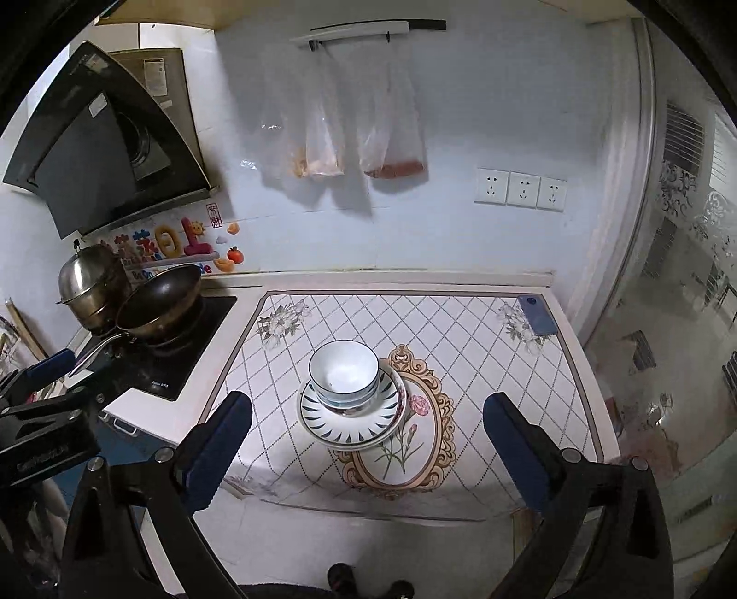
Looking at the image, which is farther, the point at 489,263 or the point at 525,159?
the point at 489,263

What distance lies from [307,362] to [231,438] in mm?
536

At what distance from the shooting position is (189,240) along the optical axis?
0.784m

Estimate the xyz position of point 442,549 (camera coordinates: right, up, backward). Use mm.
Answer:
(296, -934, -799)

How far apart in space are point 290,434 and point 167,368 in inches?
16.42

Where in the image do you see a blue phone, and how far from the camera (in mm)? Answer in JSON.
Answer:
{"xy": [536, 316], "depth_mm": 657}

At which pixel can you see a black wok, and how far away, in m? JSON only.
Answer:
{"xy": [159, 302], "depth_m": 0.727}

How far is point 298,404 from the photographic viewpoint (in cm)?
49.1

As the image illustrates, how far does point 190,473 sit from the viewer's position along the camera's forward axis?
63 millimetres

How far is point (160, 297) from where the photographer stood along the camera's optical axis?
732 millimetres

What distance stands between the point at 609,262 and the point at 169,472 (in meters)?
0.825

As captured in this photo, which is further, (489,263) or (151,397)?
(489,263)

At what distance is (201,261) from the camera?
0.840 meters

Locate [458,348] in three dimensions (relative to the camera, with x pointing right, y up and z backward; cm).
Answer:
(20.4, -7.9, -61.3)

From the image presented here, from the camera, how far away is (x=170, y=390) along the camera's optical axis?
1.834ft

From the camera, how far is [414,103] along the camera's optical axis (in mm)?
478

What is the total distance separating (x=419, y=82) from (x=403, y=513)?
947 mm

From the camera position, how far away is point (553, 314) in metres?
0.653

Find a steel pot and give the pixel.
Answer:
(90, 285)

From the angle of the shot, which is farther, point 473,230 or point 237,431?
point 473,230
